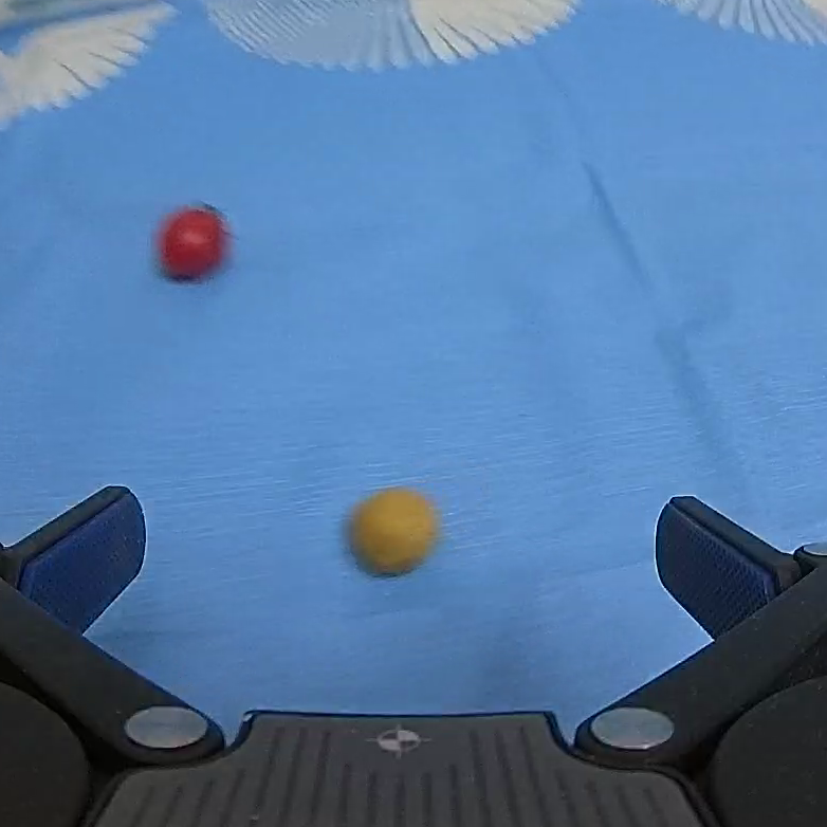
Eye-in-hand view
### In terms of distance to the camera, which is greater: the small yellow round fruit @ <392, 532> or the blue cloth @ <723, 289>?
The blue cloth.

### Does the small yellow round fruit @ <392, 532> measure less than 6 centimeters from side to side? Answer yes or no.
Yes.

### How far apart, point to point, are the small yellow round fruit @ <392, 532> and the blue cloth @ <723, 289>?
6.9 inches.

